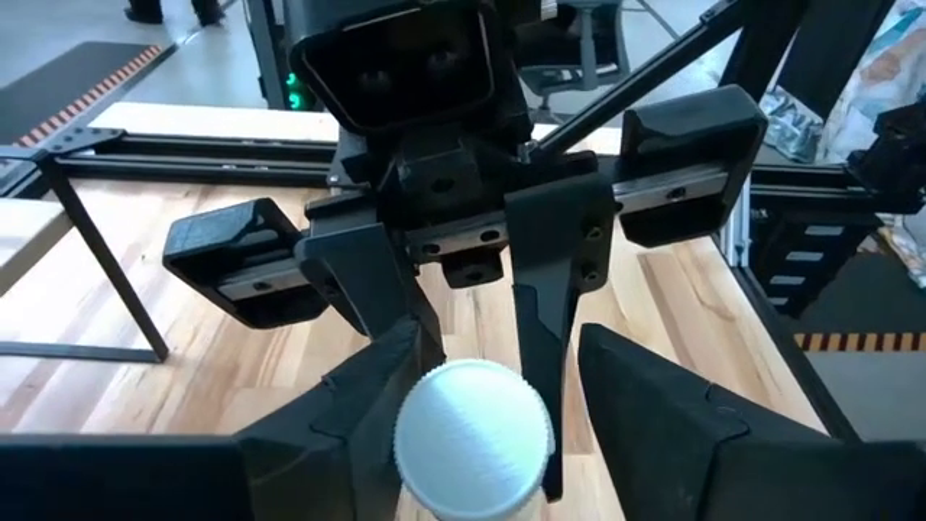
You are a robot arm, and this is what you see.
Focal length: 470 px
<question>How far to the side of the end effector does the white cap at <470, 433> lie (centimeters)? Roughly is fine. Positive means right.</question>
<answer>-1</answer>
